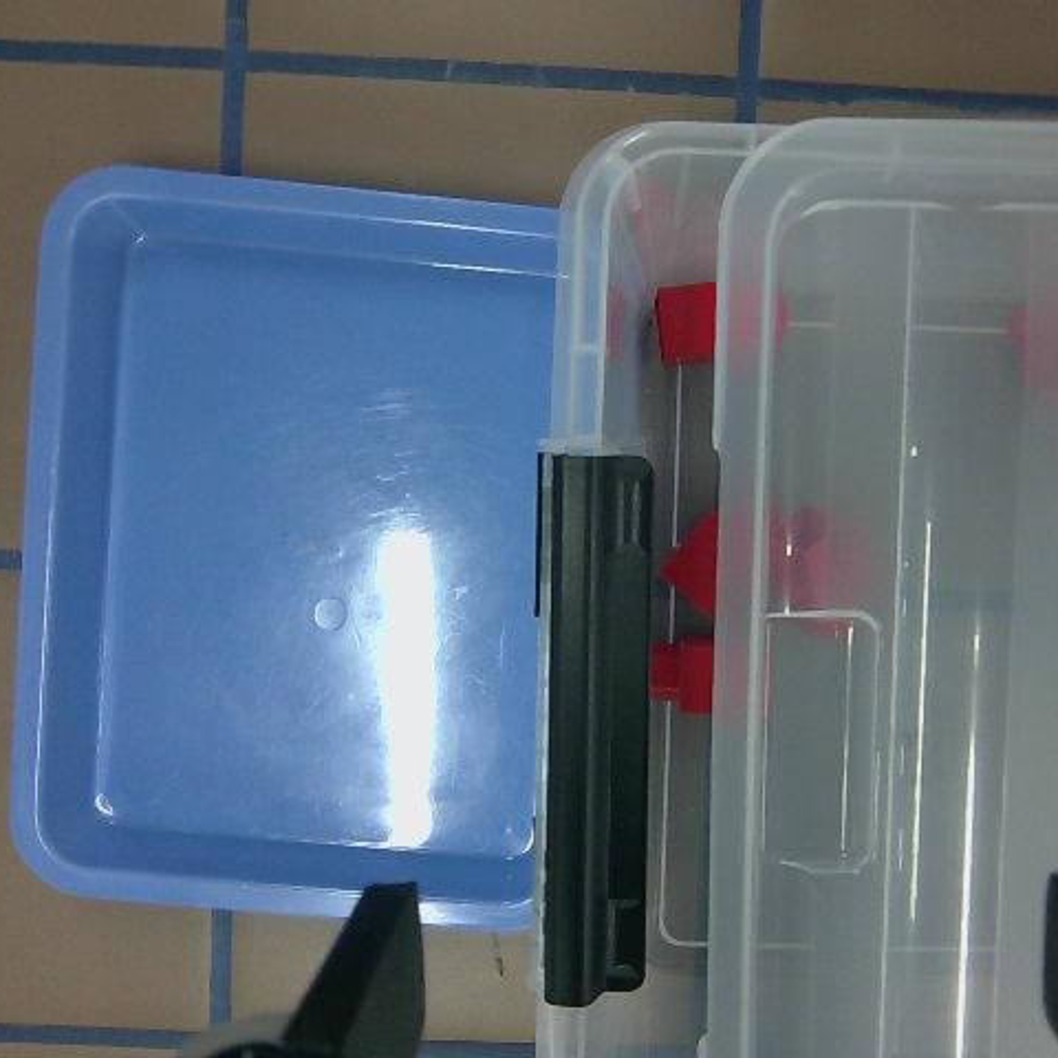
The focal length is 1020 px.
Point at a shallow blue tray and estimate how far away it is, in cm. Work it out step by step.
Pixel: (292, 413)
Opposite edges: (268, 909), (304, 185)
Span in the image = √((304 − 268)² + (909 − 185)²) = 725 px
Actual span ≈ 33.3 cm
Distance from the camera = focal length × actual span ÷ span in the image = 1020 × 33.3 ÷ 725 = 46.8 cm
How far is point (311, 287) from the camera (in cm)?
48.0
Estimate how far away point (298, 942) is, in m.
0.502
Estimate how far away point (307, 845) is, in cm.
49.7
